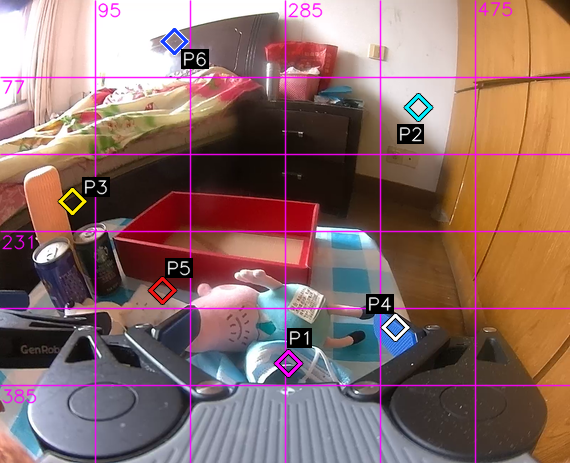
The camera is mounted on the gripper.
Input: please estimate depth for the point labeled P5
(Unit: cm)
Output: about 33.8 centimetres
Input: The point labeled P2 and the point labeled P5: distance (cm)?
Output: about 140.2 centimetres
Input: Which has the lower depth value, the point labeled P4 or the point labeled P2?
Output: the point labeled P4
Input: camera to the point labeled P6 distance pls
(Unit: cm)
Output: about 122.4 centimetres
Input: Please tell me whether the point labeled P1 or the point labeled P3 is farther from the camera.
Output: the point labeled P3
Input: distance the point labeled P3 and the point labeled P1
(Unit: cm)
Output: about 62.8 centimetres
